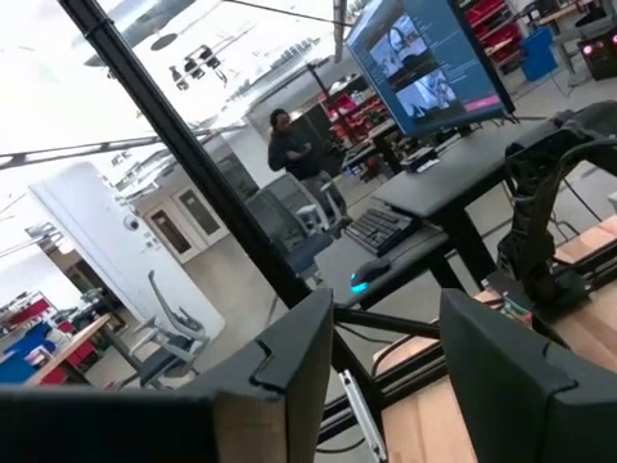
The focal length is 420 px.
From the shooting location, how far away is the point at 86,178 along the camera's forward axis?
12.573 feet

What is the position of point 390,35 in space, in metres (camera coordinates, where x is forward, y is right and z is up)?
(1.132, 0.227, 0.540)

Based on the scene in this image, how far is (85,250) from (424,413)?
3.678m

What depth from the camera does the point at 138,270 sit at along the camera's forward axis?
380.5cm

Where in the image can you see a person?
[289,139]

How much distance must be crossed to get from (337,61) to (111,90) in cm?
247.9

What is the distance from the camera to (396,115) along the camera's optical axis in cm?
146.0

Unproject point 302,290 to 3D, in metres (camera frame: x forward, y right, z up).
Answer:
(0.689, -0.007, -0.096)

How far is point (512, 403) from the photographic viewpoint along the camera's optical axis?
2.54 inches

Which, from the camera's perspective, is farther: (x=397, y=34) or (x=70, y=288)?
(x=70, y=288)

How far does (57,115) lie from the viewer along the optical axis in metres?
3.620

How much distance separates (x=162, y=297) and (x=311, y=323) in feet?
12.450

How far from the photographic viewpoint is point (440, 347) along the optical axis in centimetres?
76.2

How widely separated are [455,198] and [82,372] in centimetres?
393.0

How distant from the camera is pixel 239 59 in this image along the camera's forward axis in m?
4.823

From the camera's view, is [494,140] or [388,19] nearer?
[388,19]

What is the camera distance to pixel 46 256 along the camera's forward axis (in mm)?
4681

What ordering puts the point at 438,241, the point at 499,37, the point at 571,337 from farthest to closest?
the point at 499,37 → the point at 438,241 → the point at 571,337
